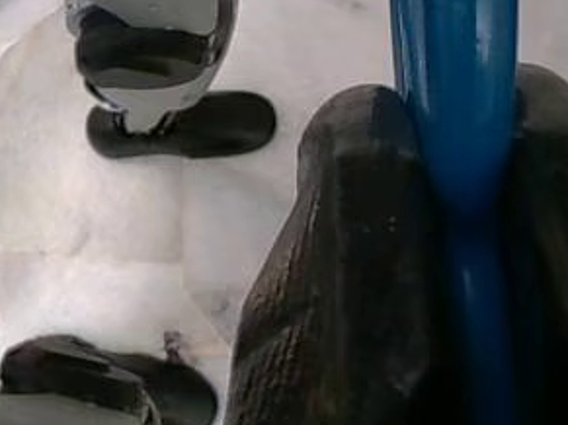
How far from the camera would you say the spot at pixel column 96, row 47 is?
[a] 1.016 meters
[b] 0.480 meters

b

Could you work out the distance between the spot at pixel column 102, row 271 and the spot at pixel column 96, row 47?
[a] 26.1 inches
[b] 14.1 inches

b

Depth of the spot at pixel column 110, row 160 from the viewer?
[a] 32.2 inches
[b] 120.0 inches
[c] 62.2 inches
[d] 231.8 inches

a

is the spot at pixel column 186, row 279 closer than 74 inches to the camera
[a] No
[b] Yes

b

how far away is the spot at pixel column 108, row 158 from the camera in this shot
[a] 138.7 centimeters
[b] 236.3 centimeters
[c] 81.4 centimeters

c

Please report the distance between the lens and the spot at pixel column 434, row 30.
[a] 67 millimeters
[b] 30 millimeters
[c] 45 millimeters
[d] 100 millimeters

a

